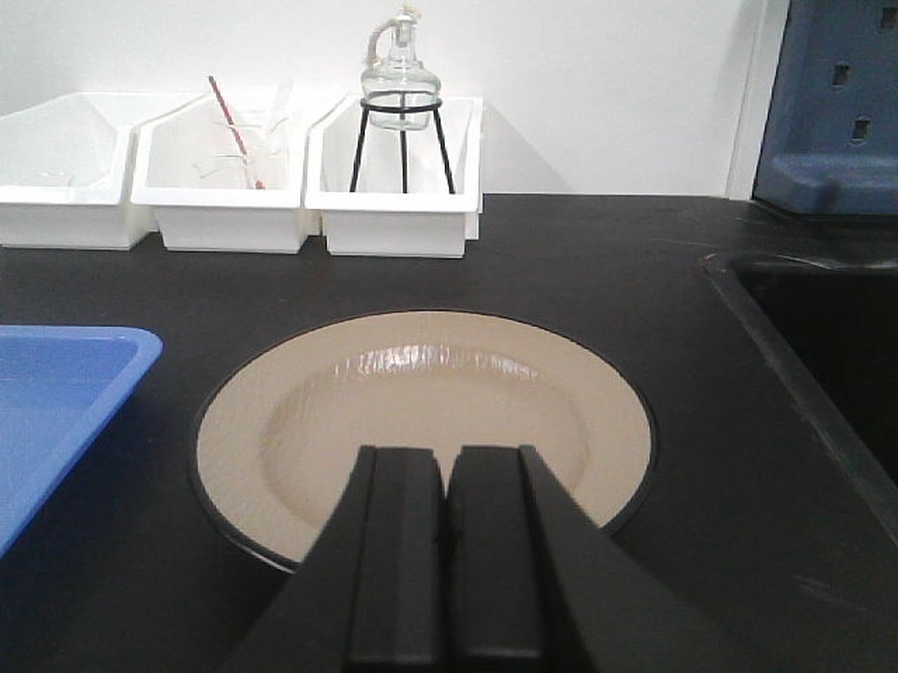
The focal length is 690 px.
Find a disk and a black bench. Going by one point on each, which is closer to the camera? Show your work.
Disk: at (421, 384), depth ≈ 41.0 cm
Black bench: at (702, 282), depth ≈ 59.9 cm
Compare the depths: 41.0 < 59.9
Answer: disk
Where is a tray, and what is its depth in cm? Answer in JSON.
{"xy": [58, 400], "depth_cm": 43.9}
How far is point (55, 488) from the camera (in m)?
0.34
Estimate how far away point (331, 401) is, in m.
0.39
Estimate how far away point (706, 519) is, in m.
0.35
